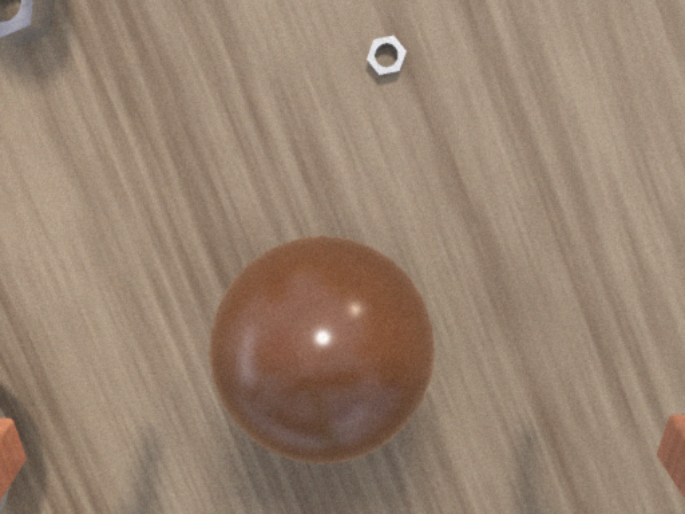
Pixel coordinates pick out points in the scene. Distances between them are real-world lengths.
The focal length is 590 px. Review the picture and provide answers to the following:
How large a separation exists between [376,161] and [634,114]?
0.073 metres

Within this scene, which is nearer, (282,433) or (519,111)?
(282,433)

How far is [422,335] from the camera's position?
0.135 metres

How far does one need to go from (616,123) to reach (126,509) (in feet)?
0.632

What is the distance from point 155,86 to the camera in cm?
17.6

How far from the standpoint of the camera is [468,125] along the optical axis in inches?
6.60

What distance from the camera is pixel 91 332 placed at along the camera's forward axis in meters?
0.187

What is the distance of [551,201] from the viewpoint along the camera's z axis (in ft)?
0.551

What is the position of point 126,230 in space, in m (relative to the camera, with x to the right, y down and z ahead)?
(-0.067, -0.008, 0.182)

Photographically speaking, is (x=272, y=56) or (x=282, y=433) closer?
(x=282, y=433)

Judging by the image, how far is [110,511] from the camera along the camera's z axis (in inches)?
7.64

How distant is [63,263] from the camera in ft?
0.608

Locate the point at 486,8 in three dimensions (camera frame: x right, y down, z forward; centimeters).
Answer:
(4.0, -6.9, 16.4)

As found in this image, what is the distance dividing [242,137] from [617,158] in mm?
108

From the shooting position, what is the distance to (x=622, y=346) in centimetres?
17.1

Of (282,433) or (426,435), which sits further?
(426,435)

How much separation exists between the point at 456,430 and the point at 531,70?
0.108 m
